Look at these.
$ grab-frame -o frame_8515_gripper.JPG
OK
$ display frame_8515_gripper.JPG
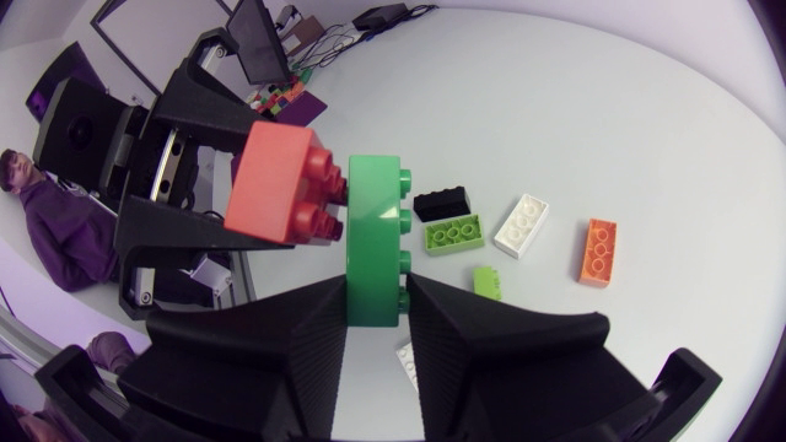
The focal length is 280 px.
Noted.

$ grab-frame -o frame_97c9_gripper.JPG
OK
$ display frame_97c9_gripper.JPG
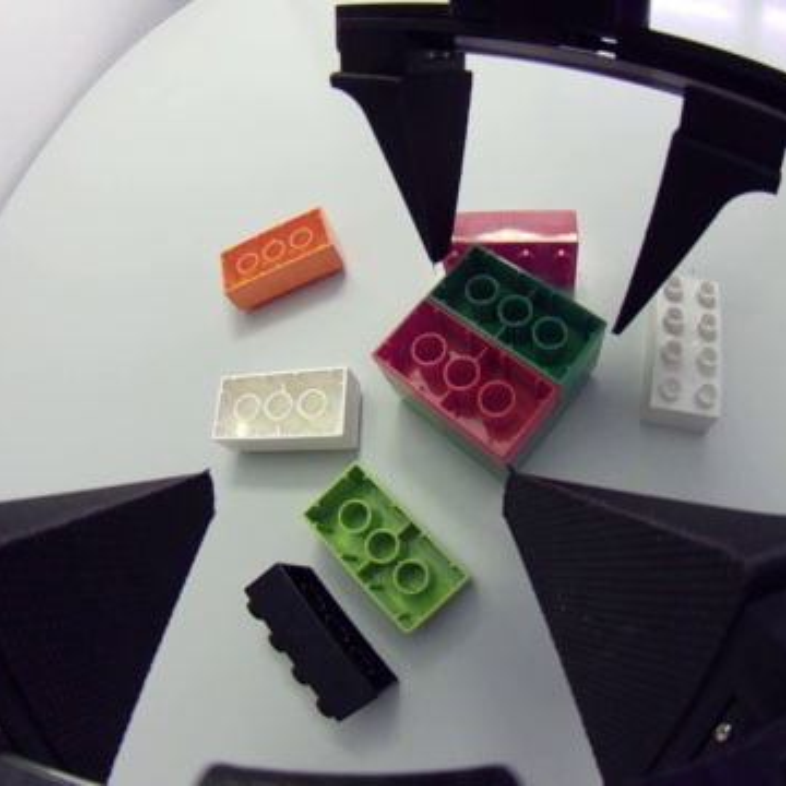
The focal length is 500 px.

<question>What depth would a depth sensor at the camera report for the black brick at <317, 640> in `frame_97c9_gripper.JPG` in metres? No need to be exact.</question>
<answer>Close to 0.15m.</answer>
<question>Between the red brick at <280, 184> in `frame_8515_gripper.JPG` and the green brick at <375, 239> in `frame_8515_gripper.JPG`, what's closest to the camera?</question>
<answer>The red brick, I think.</answer>
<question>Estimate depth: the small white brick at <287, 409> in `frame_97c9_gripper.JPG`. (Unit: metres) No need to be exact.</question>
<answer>The small white brick at <287, 409> in `frame_97c9_gripper.JPG` sits about 0.21m away.</answer>
